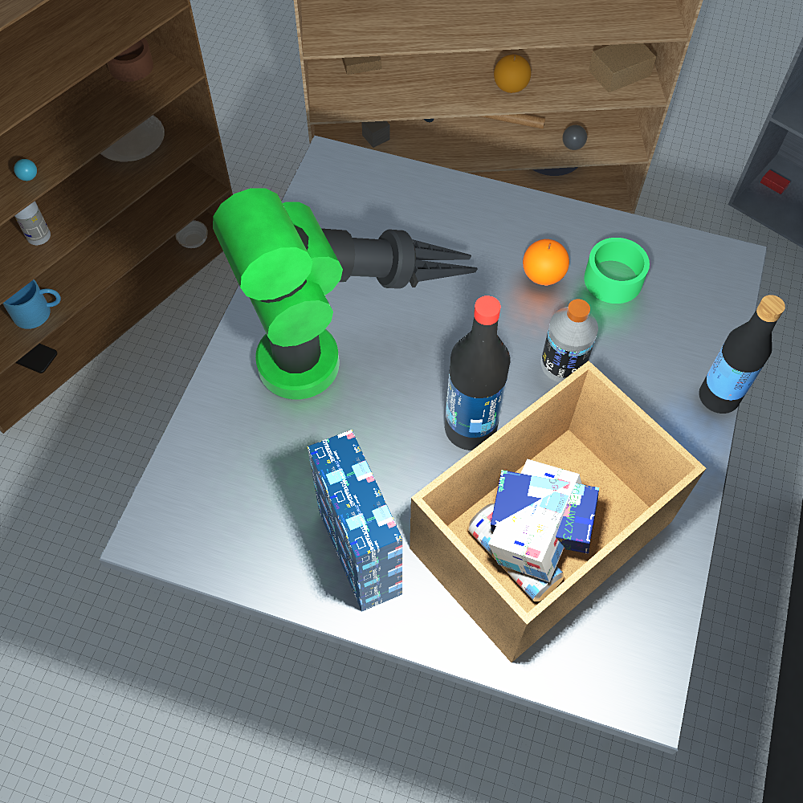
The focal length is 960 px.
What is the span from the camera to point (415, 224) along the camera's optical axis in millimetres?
1567

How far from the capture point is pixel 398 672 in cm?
199.1

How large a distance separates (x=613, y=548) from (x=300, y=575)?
417 mm

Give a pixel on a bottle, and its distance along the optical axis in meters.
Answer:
[568, 340], 1.330 meters

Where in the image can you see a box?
[535,527]

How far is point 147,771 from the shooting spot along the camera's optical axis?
1.895m

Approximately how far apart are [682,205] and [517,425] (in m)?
1.647

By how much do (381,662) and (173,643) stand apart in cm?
44.0

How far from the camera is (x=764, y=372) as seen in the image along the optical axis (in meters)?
2.351

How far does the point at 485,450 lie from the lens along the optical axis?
3.873 ft

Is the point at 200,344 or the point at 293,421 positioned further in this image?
the point at 200,344

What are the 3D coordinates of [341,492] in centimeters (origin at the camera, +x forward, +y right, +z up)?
(111.1, -6.9, -10.6)

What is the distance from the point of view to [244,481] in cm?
133.9

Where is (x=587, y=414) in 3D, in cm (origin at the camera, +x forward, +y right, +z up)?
(130.6, 25.3, -1.8)

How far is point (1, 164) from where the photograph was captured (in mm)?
1951

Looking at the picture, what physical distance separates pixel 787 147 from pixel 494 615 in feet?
6.639

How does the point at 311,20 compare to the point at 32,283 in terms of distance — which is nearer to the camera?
the point at 311,20

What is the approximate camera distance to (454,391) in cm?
125.2

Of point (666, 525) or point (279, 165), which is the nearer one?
point (666, 525)
